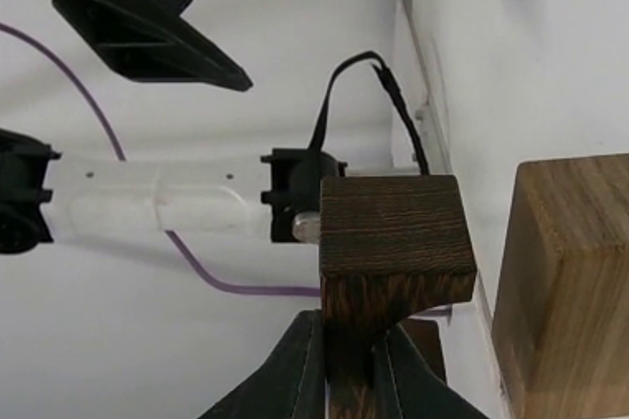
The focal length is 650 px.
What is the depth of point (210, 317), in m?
1.368
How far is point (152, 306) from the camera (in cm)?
131.9
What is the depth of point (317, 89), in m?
0.947
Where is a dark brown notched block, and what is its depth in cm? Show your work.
Pixel: (397, 241)
Edge pixels: (322, 307), (459, 303)
Size in the image = √((459 - 322)² + (307 - 303)²) = 137 px
Physical size ≈ 2.6 cm
Depth = focal length × physical size / size in the image = 650 × 2.6 / 137 = 12.3 cm
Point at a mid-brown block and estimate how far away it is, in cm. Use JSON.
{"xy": [605, 248], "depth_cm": 11.6}
